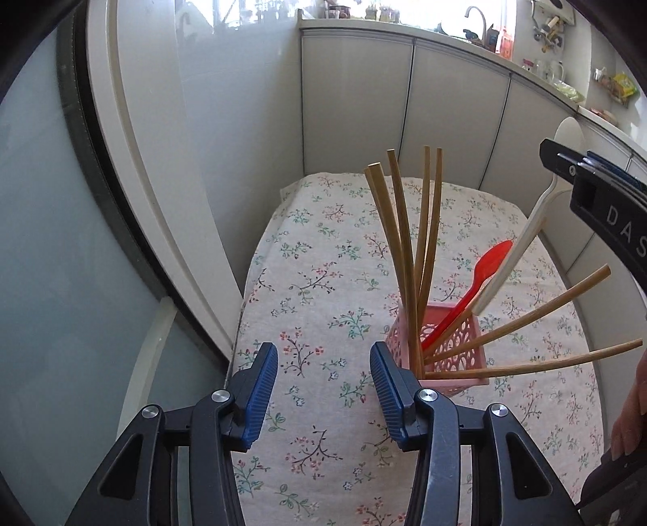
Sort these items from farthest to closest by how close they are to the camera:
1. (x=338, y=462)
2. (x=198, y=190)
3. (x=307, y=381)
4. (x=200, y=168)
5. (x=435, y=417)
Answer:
(x=200, y=168), (x=307, y=381), (x=338, y=462), (x=198, y=190), (x=435, y=417)

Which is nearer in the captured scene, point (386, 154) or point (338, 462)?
point (338, 462)

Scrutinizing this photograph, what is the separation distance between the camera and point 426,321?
0.219m

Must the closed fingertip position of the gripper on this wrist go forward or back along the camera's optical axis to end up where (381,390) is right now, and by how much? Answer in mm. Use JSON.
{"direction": "back", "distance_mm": 38}

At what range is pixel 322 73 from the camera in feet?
2.214

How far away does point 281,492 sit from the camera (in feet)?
0.589

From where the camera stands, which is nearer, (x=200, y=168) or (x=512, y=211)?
(x=200, y=168)

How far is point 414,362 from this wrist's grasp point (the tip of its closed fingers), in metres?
0.087

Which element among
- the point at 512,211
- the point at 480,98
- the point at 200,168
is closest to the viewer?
the point at 200,168

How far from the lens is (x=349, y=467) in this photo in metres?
0.199

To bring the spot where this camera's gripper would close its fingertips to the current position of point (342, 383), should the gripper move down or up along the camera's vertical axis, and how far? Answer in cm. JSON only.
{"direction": "down", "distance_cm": 7.3}

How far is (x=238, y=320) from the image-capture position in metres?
0.291

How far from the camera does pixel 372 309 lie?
32.0cm

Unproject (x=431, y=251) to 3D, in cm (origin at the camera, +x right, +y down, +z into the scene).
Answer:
(7.6, -2.3, 16.5)

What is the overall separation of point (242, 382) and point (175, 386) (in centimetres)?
14.5

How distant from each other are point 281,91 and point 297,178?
0.404m

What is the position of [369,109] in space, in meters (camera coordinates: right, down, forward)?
(0.169, -0.661, 0.768)

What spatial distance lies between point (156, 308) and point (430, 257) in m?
0.210

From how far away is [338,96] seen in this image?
743 mm

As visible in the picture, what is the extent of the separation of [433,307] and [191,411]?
198mm

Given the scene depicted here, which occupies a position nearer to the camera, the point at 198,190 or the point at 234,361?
the point at 198,190

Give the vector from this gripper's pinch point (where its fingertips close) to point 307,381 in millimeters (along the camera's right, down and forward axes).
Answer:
(-18, 71, 126)

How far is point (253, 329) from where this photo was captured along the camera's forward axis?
280 mm

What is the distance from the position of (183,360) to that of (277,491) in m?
0.157

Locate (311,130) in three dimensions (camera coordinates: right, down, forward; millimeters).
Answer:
(-55, -624, 872)

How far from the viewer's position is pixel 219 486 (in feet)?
0.131

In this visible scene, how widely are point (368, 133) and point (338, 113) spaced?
0.146 m
